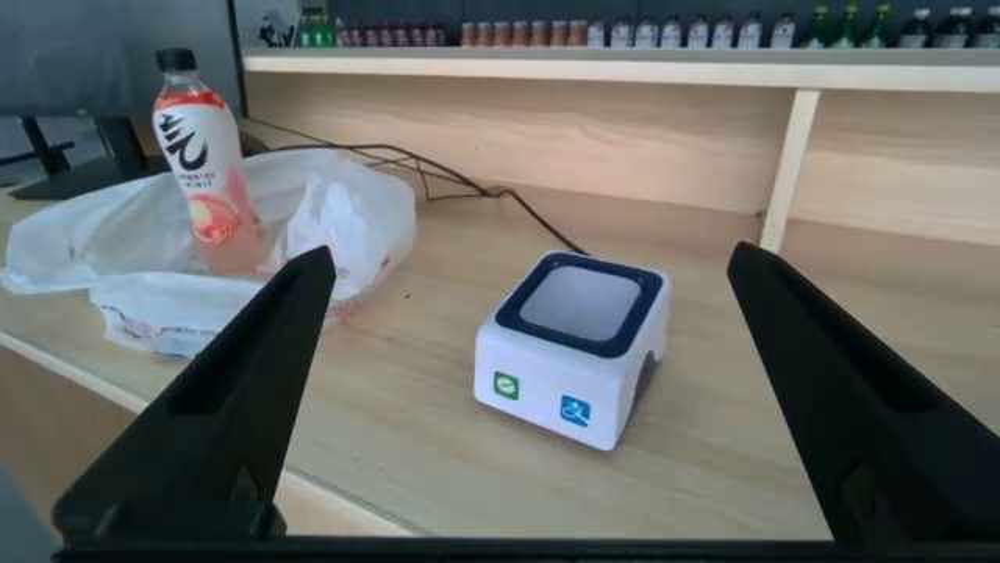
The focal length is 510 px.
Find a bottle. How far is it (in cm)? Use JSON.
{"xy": [192, 116], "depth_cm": 45.3}
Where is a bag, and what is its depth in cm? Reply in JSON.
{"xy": [105, 243], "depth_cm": 49.4}
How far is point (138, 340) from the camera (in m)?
0.42
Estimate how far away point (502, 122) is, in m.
0.70
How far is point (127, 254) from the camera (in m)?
0.51
